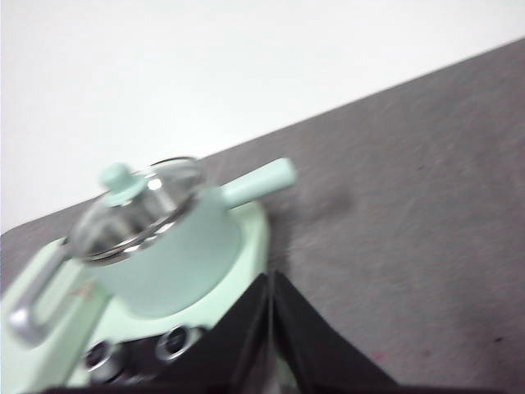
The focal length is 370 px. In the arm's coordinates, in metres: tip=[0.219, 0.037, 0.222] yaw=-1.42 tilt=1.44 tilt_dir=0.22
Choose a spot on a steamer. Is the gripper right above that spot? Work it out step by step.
Steamer: pixel (176, 258)
Where the gripper would land: below the picture
Offset right in the picture ≈ -0.133 m
Offset up in the picture ≈ 0.171 m
Picture right, in the arm's axes = (cos(yaw), sin(yaw)) = (cos(-1.42), sin(-1.42)) = (0.150, -0.989)
Picture up, in the arm's axes = (-sin(yaw), cos(yaw)) = (0.989, 0.150)
Move = offset right * picture right + offset up * picture up = -0.133 * (0.150, -0.989) + 0.171 * (0.989, 0.150) = (0.149, 0.157) m
Target = tip + move = (0.219, 0.037) + (0.149, 0.157) = (0.368, 0.194) m
Length of the move = sqrt(0.149^2 + 0.157^2) = 0.216 m
Lined up (within 0.02 m)? 0.216 >= 0.02, so no
